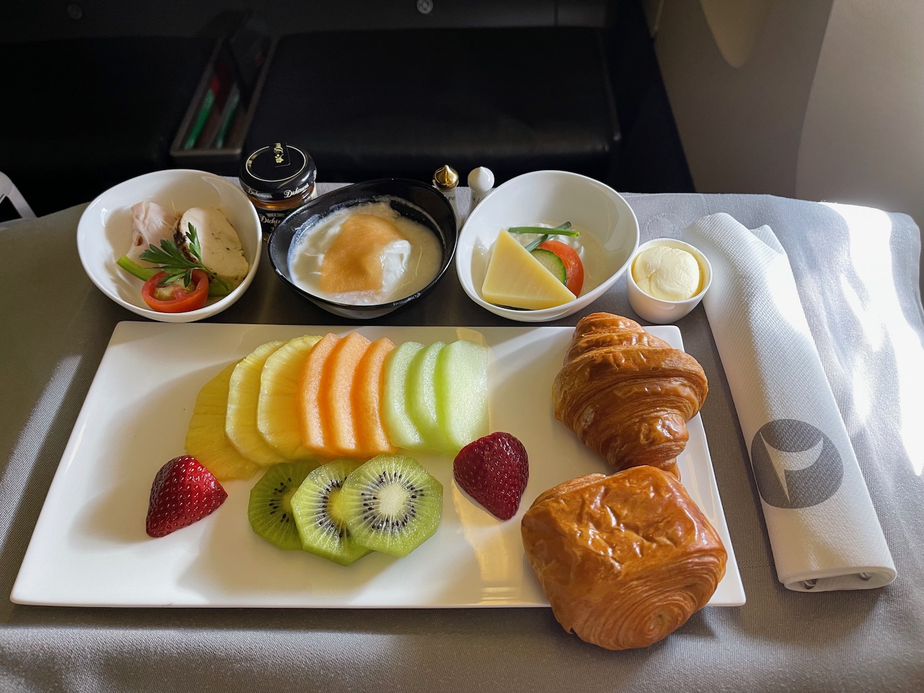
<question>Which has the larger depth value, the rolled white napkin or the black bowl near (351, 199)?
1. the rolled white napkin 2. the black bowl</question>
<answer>2.</answer>
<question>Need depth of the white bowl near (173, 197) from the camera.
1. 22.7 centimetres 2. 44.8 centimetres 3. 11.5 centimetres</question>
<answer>2.</answer>
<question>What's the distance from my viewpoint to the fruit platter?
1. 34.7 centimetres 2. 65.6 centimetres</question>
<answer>1.</answer>
